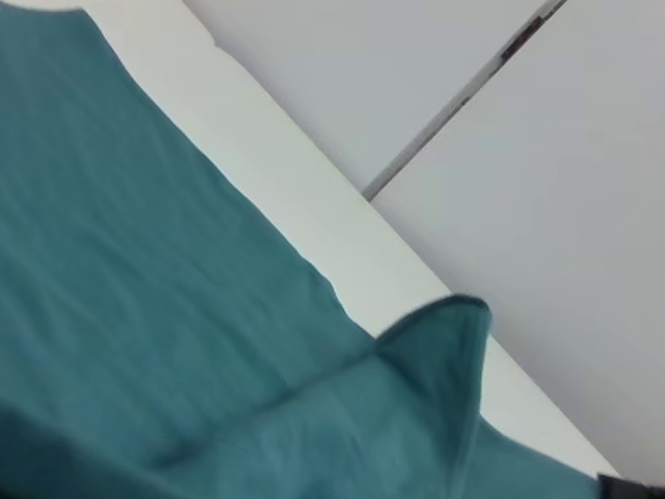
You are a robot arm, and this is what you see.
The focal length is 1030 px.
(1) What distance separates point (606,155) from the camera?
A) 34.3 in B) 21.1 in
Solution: A)
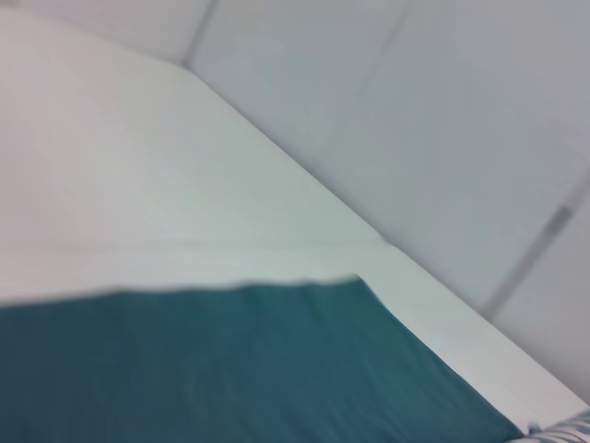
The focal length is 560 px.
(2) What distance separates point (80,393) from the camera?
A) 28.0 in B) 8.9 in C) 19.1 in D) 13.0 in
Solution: D)
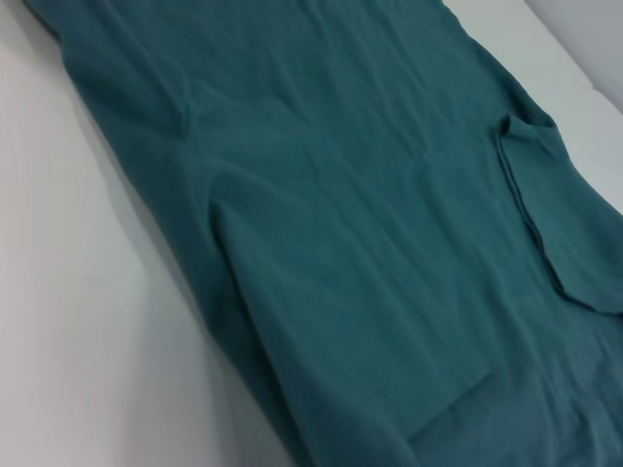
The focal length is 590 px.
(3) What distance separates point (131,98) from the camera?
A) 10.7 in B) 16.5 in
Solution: A)
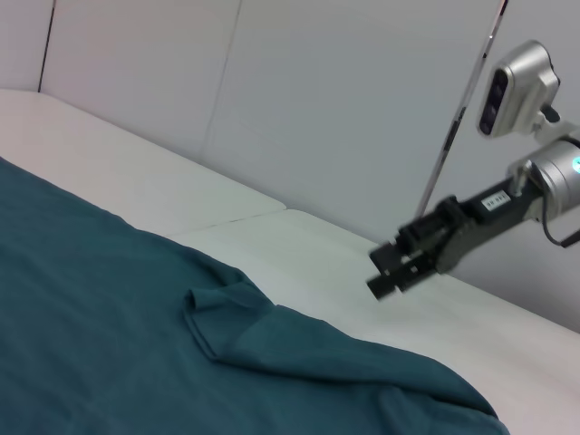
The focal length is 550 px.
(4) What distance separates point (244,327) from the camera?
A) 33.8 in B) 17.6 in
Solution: B)
